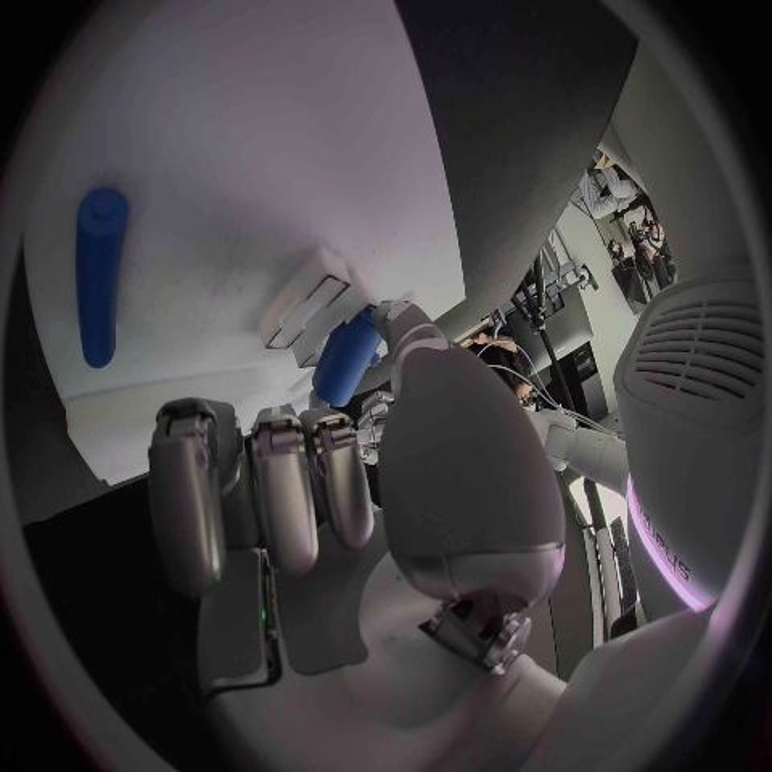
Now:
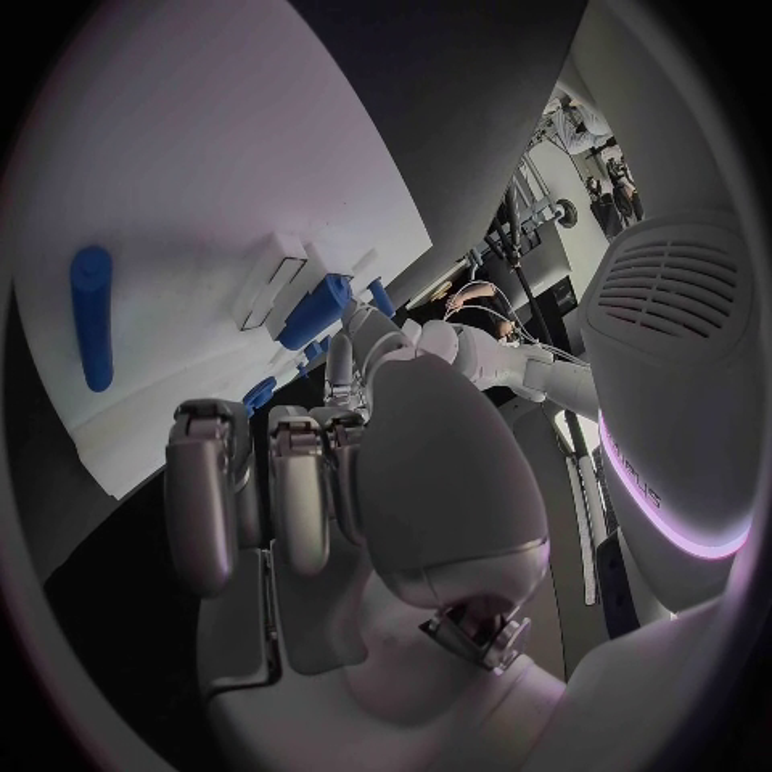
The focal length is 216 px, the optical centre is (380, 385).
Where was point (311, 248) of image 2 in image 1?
[354, 274]
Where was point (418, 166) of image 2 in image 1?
[469, 209]
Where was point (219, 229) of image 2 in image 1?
[260, 222]
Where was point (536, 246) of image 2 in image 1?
[559, 310]
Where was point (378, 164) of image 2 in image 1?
[434, 197]
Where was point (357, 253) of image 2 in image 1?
[398, 292]
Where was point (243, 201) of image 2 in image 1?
[292, 198]
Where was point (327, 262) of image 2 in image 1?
[368, 294]
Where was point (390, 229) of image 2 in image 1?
[431, 272]
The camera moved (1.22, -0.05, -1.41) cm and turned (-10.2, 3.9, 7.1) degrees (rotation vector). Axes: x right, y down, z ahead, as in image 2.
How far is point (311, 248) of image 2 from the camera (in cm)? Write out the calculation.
Match in image 1: (354, 274)
Lens distortion: too large to triangulate
Estimated depth: about 12.1 cm
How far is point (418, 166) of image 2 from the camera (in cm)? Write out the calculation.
Match in image 1: (469, 209)
Lens distortion: too large to triangulate
Estimated depth: about 11.8 cm
